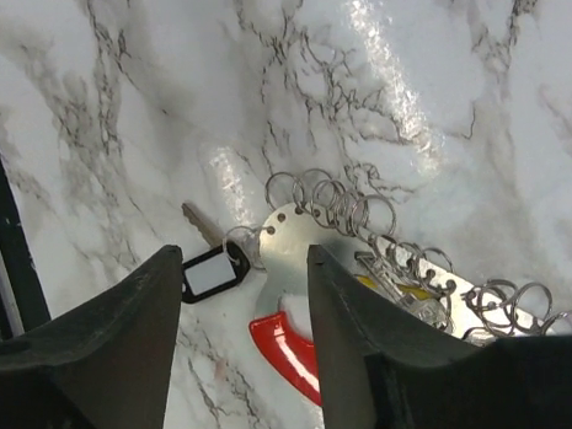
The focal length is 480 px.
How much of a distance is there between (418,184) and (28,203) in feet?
0.733

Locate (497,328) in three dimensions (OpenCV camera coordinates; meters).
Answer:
(0.097, 0.052, 0.228)

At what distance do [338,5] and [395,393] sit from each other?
22.5cm

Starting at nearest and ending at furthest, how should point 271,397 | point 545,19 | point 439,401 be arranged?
point 439,401 → point 545,19 → point 271,397

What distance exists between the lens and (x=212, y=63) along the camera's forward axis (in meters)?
0.255

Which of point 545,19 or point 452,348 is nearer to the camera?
point 452,348

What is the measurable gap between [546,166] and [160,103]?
0.642ft

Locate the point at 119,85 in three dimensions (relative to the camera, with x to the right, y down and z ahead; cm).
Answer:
(-9.5, -7.4, 26.7)

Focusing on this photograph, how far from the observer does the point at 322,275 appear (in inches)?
4.61

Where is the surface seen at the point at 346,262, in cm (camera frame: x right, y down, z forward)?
(2.9, 2.3, 24.1)

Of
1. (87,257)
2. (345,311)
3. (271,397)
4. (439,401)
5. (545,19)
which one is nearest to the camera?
(439,401)

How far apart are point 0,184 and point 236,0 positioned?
183 millimetres

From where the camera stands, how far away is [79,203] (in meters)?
0.275

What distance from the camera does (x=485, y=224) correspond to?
228 millimetres

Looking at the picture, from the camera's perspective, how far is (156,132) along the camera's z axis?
10.35 inches

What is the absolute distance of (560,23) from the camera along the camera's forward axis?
219 millimetres

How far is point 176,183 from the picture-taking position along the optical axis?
0.261 meters

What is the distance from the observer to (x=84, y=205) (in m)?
0.274

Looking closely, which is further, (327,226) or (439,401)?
(327,226)

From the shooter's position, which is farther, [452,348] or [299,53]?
[299,53]

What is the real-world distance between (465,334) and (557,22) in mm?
149

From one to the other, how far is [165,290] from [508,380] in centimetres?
9.9

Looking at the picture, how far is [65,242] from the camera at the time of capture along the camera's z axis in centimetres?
27.7
